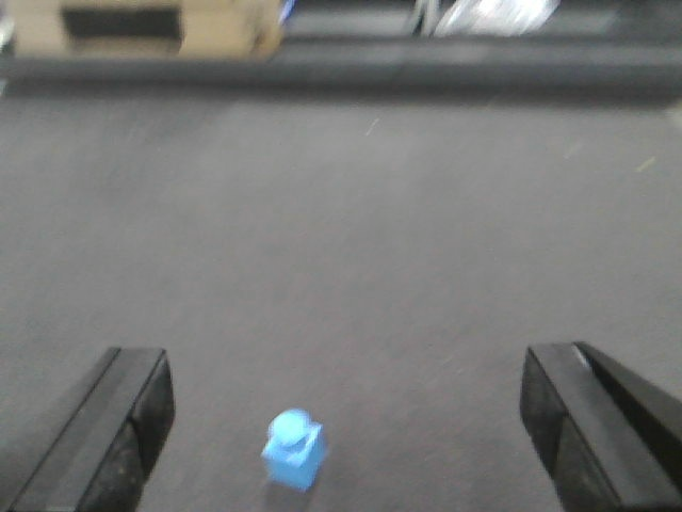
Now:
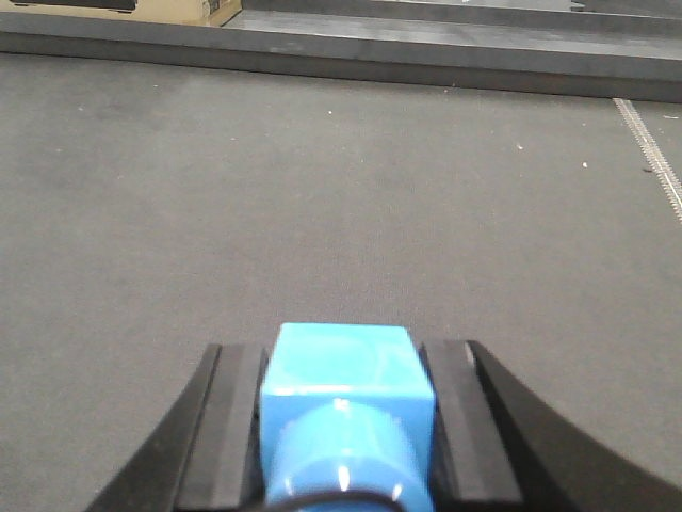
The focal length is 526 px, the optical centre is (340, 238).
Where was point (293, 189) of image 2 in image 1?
[336, 196]
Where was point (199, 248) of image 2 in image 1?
[243, 250]
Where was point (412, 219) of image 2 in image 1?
[459, 219]
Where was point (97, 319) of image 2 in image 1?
[141, 315]
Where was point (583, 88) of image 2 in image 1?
[630, 97]
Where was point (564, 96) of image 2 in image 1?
[610, 106]
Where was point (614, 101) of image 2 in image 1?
[664, 109]
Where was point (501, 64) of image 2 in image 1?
[542, 77]
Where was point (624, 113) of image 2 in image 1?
[676, 119]
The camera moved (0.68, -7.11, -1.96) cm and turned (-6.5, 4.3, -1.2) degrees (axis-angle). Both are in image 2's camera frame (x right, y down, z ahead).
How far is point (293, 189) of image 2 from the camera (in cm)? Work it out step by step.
In image 1: (336, 196)
Lens distortion: small
Corrected for the turn = (336, 196) rotated by (6.5, -4.3, 1.2) degrees = (298, 134)
Disparity in y = 134 - 189 = -55 px
Pixels from centre = 134 - 238 = -104 px
Depth = (focal length * move down - pixels from centre * move ahead) / disparity = (526 * (-7.11) - (-104) * (-1.96)) / (-55) = (-3739.86 - 203.84) / (-55) = -3943.7 / (-55) = 71.7 cm
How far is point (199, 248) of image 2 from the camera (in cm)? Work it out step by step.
In image 1: (243, 250)
Lens distortion: small
Corrected for the turn = (243, 250) rotated by (6.5, -4.3, 1.2) degrees = (201, 187)
Disparity in y = 187 - 248 = -61 px
Pixels from centre = 187 - 238 = -51 px
Depth = (focal length * move down - pixels from centre * move ahead) / disparity = (526 * (-7.11) - (-51) * (-1.96)) / (-61) = (-3739.86 - 99.96) / (-61) = -3839.82 / (-61) = 62.9 cm
